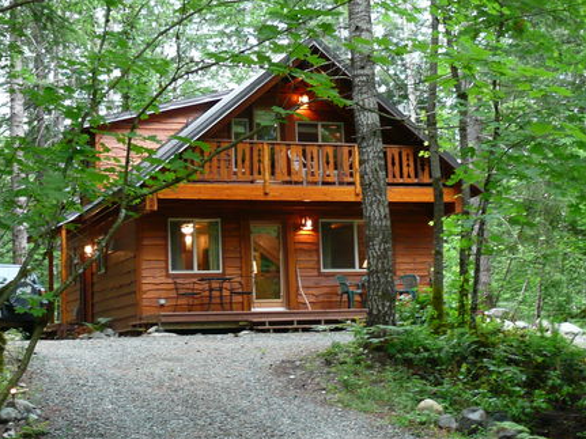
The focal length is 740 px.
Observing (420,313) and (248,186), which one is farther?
(248,186)

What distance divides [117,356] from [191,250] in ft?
18.5

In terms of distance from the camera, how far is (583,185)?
6757 mm

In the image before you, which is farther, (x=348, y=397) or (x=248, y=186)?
(x=248, y=186)

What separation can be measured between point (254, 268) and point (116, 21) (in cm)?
1169

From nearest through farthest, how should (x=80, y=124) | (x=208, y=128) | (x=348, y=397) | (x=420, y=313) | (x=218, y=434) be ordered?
(x=80, y=124)
(x=218, y=434)
(x=348, y=397)
(x=420, y=313)
(x=208, y=128)

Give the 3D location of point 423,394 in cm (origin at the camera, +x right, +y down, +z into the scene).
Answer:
(134, 181, 782)

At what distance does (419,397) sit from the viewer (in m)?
7.74

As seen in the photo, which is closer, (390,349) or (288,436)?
(288,436)

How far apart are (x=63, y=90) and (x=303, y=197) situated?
1152cm

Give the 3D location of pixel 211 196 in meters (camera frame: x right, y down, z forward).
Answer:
(-1.61, -0.46, 14.50)

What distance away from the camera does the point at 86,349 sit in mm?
11119

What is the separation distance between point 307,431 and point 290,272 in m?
9.71

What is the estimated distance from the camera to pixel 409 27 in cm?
3194

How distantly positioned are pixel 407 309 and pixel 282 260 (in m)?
6.23

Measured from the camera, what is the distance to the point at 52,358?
32.8 ft

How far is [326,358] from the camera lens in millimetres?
9244

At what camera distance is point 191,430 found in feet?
21.6

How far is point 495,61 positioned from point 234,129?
12.0m

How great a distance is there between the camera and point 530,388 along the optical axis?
8.30 metres

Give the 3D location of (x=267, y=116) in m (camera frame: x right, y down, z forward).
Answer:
(-0.14, -0.58, 4.09)

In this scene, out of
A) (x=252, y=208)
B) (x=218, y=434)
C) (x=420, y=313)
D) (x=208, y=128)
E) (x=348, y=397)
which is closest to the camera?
(x=218, y=434)

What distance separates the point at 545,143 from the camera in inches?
262
